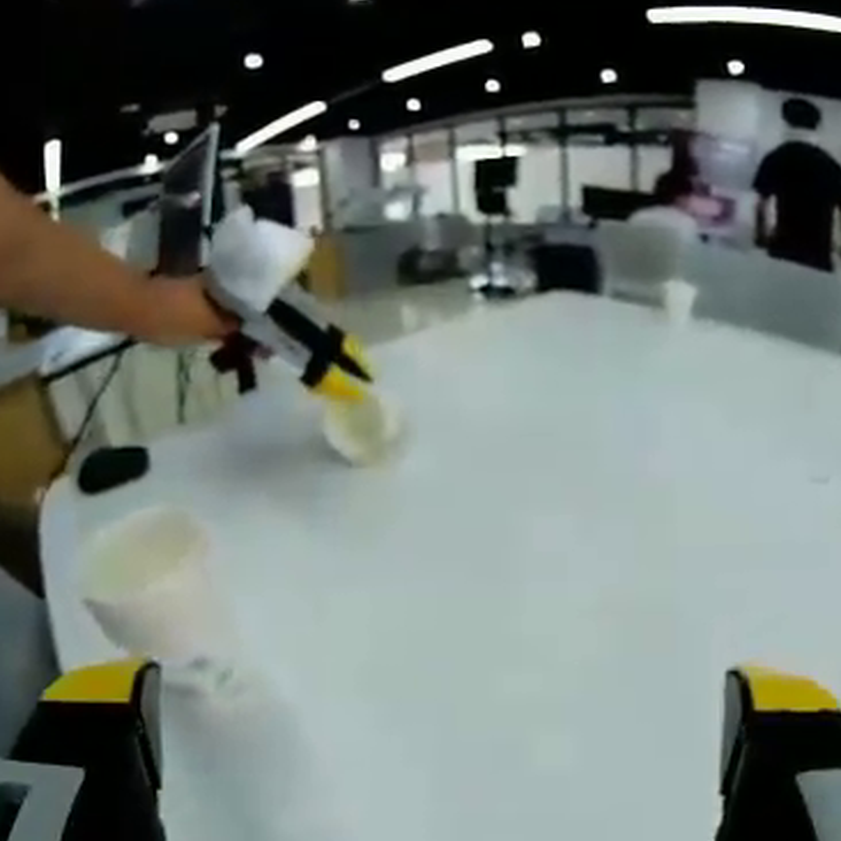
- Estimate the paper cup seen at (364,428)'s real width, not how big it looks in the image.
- 8.0 cm
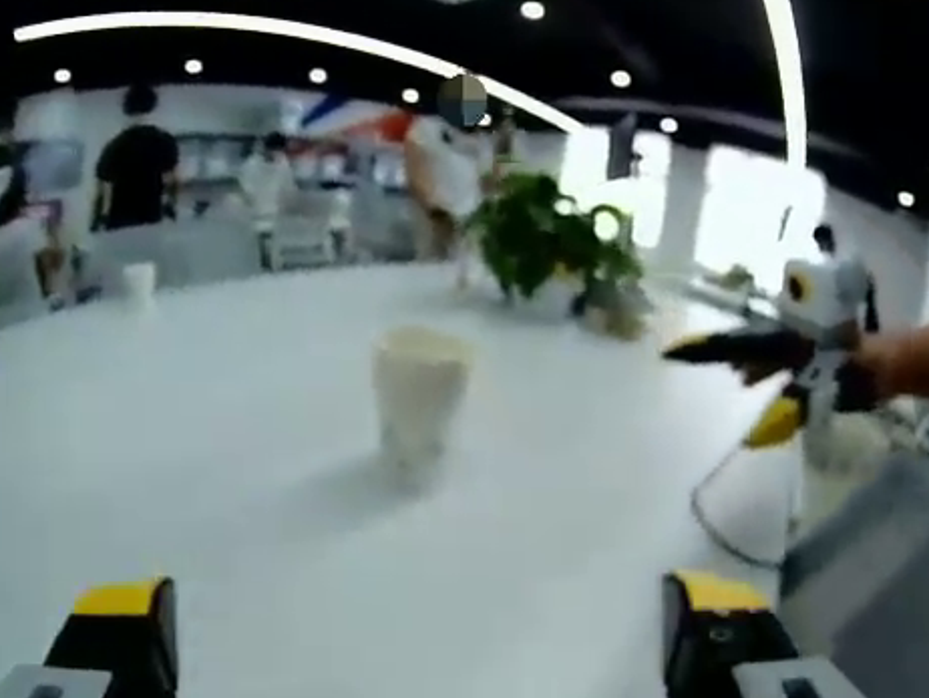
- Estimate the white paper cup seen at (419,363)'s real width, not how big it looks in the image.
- 6.2 cm
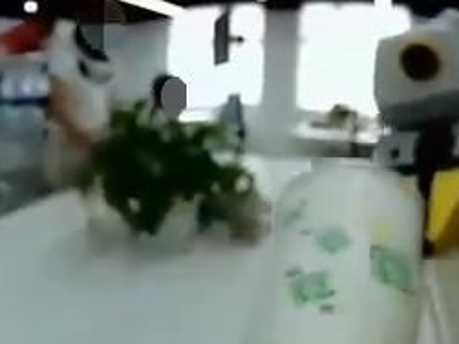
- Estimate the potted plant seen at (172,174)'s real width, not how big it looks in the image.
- 24.7 cm
